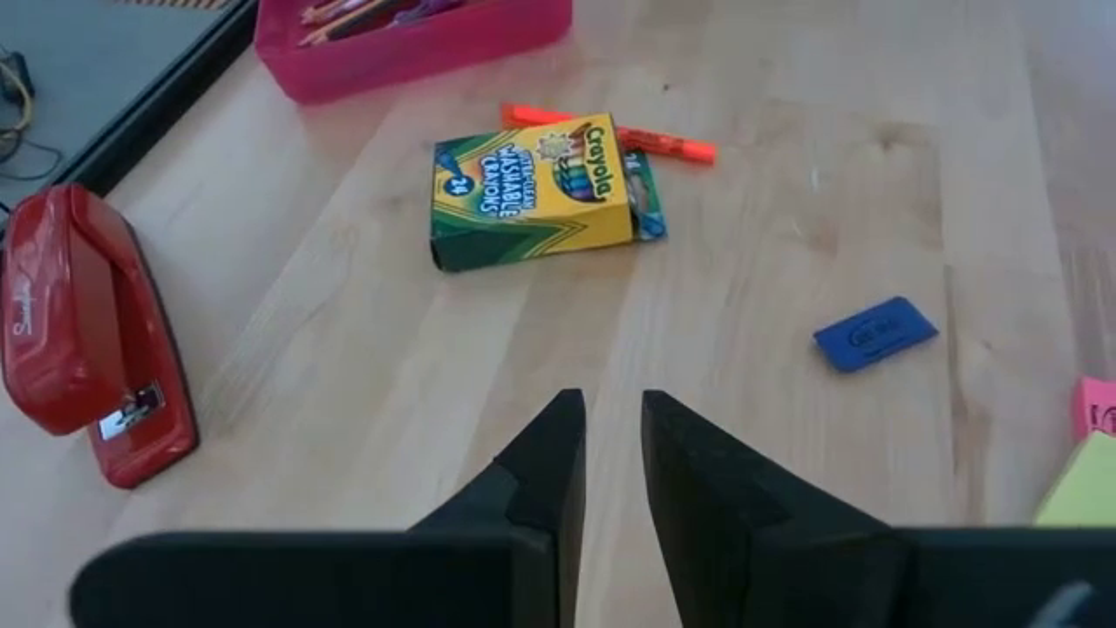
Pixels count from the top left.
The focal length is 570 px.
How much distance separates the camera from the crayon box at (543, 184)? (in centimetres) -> Estimated at 28.0 cm.
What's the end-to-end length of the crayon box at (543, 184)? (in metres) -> About 0.118 m.
